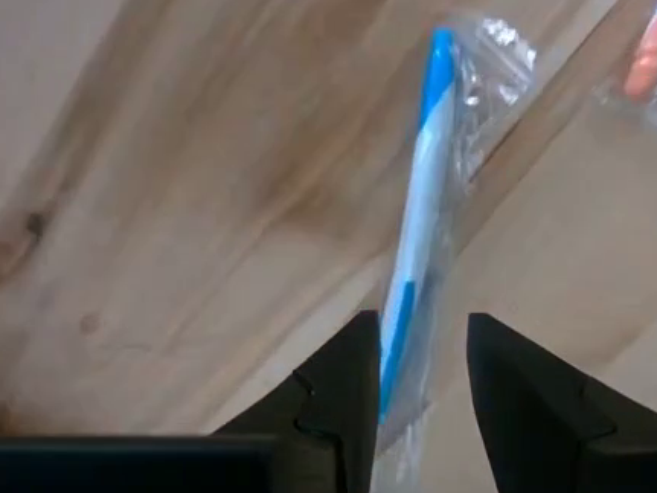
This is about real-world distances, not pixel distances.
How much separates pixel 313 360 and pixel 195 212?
0.224ft

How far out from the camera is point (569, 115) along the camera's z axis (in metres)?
0.13

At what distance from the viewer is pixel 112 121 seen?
0.12 m

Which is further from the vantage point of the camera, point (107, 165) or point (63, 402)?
point (63, 402)

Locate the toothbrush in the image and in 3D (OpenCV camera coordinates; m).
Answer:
[413, 263], at (0.024, 0.005, 0.134)

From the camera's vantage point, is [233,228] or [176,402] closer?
[233,228]

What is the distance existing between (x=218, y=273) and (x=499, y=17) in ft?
0.33

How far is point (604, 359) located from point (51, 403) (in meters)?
0.18

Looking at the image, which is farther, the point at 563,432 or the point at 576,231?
the point at 576,231

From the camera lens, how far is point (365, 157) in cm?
13.1

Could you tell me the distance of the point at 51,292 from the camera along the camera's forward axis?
139 mm

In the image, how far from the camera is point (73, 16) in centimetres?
11.2

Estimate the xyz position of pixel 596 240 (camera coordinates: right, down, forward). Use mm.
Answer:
(85, -2, 149)

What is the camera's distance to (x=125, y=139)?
124 mm

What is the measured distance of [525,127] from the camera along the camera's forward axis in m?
0.13

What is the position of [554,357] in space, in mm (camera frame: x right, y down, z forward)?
(36, 18, 76)

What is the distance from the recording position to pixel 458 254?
146 millimetres

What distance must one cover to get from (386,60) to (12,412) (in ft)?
0.48
